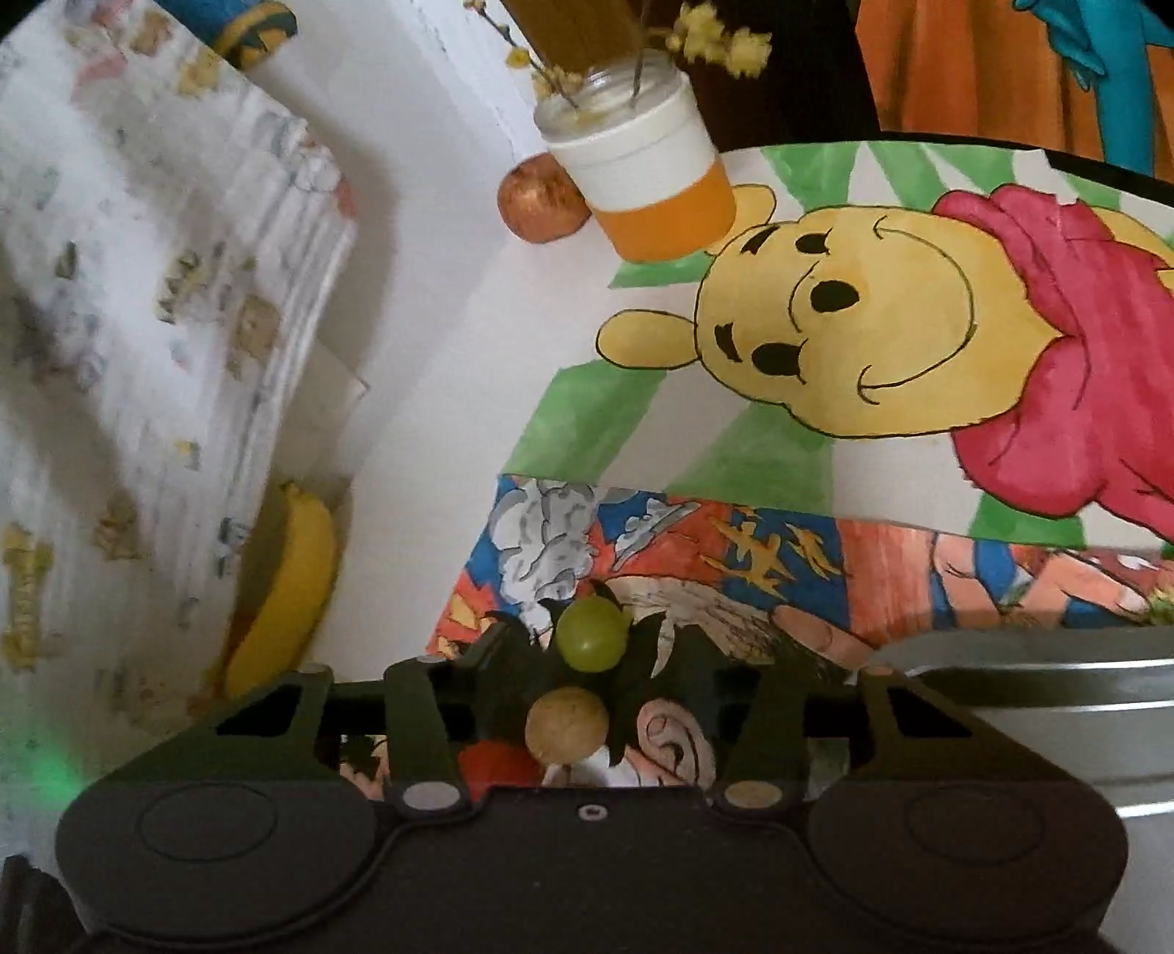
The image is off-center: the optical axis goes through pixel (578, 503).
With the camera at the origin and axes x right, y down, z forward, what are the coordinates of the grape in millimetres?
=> 0, 44, 182
